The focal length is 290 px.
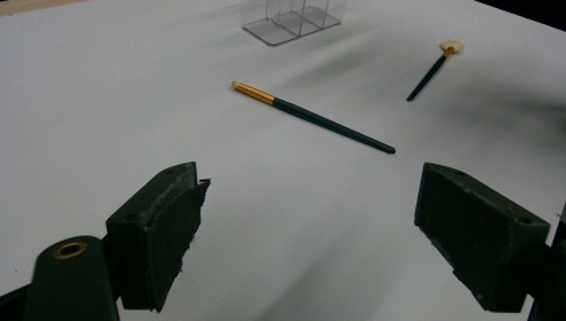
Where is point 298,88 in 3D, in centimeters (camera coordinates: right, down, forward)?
(1.5, -6.9, 28.0)

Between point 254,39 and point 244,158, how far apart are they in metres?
0.18

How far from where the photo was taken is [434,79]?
31.9 centimetres

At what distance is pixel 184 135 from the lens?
0.737 ft

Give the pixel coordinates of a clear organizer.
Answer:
[294, 19]

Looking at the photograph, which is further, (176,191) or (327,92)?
(327,92)

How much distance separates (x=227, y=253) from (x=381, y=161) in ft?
0.45

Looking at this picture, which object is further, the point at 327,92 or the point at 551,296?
the point at 327,92

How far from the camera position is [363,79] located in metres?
0.30

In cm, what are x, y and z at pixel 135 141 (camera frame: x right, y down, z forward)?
(-11.0, -1.5, 21.6)

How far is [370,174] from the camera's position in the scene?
221 mm

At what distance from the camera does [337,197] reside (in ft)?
0.67

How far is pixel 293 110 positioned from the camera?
9.96 inches

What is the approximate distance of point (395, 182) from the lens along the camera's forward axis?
0.22 meters

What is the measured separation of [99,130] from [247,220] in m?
0.14

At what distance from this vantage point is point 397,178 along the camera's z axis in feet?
0.73

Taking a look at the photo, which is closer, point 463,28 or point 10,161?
point 10,161

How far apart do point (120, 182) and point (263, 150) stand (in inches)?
3.97

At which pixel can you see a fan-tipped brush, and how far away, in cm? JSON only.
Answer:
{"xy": [427, 75], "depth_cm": 31.8}
